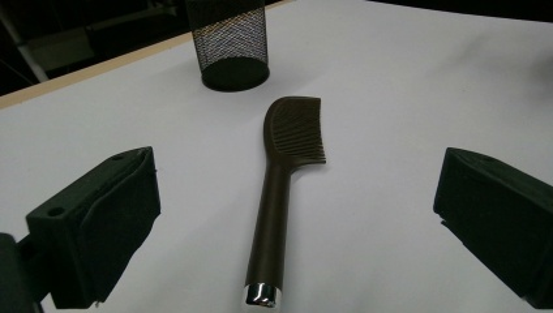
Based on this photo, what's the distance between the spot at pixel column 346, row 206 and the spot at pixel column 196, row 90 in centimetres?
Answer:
22.1 cm
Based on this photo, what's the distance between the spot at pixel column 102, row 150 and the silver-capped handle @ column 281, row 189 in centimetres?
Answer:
17.1 cm
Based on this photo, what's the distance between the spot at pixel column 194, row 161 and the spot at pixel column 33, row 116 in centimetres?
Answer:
20.4 cm
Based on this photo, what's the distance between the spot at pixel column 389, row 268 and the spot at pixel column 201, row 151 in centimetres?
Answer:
16.6 cm
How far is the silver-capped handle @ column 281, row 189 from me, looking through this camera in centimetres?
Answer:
18.5 cm
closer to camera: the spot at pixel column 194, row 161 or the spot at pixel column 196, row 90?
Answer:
the spot at pixel column 194, row 161
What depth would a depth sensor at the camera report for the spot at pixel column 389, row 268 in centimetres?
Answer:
15.9 cm
